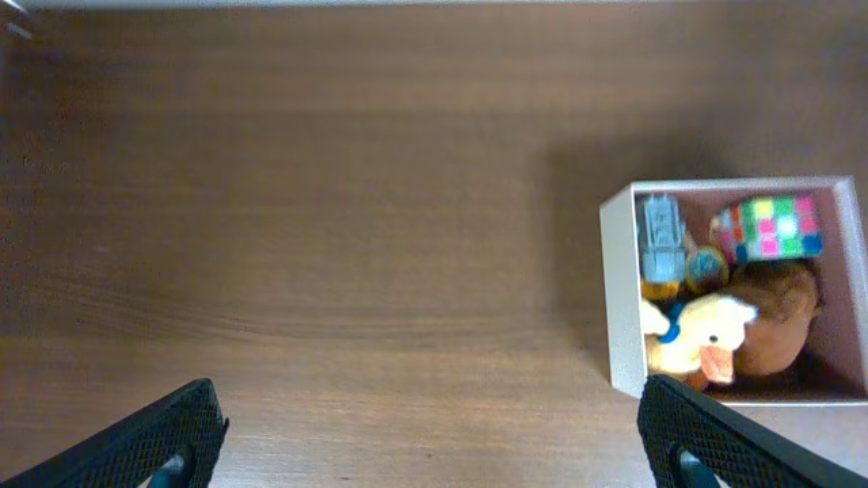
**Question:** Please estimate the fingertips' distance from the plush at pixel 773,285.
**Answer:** 17.0 in

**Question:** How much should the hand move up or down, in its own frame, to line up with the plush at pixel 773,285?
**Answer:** 5.4 in down

